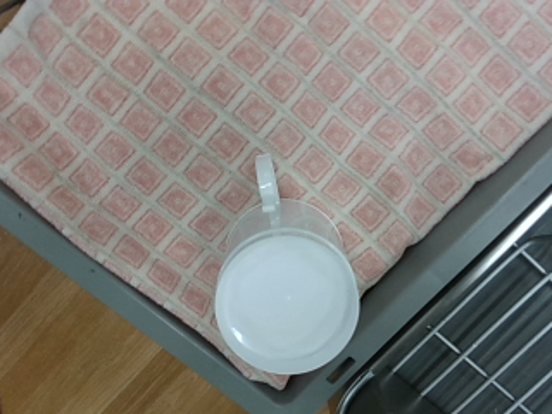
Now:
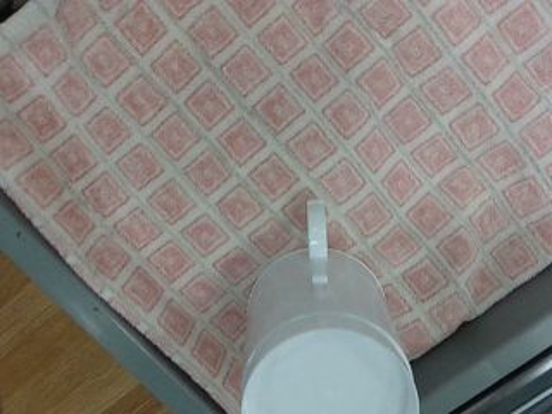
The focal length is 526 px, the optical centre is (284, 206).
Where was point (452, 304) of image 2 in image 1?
[395, 230]
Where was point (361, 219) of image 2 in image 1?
[307, 169]
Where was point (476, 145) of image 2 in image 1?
[393, 94]
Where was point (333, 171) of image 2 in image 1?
[276, 131]
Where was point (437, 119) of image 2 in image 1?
[356, 77]
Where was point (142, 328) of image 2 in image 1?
[134, 283]
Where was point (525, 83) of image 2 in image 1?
[422, 35]
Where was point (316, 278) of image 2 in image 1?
[265, 207]
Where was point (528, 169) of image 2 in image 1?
[439, 107]
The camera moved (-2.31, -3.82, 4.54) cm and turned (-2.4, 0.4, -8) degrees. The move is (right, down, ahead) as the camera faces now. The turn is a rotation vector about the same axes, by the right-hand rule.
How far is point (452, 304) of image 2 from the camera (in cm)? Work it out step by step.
In image 1: (395, 230)
Lens distortion: small
Corrected for the turn = (395, 230) rotated by (2.4, -0.4, 8) degrees = (388, 223)
Disparity in y = 223 − 304 = -81 px
Pixels from centre = 223 − 206 = 17 px
Depth = (focal length × move down − pixels from centre × move ahead) / disparity = (526 × (-3.82) − 17 × 4.54) / (-81) = (-2009.32 − 77.18) / (-81) = -2086.5 / (-81) = 25.8 cm
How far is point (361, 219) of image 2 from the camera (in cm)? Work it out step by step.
In image 1: (307, 169)
Lens distortion: small
Corrected for the turn = (307, 169) rotated by (2.4, -0.4, 8) degrees = (310, 150)
Disparity in y = 150 − 219 = -69 px
Pixels from centre = 150 − 206 = -56 px
Depth = (focal length × move down − pixels from centre × move ahead) / disparity = (526 × (-3.82) − (-56) × 4.54) / (-69) = (-2009.32 − (-254.24)) / (-69) = -1755.08 / (-69) = 25.4 cm
